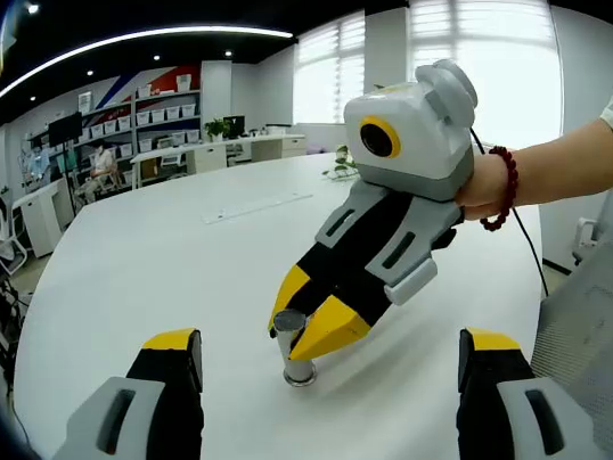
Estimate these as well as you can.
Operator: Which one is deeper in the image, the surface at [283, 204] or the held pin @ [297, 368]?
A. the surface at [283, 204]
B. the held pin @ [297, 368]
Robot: A.
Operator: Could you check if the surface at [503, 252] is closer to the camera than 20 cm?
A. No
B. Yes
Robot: A.
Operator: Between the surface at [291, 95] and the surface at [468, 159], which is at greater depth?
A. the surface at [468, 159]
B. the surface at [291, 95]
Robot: B.
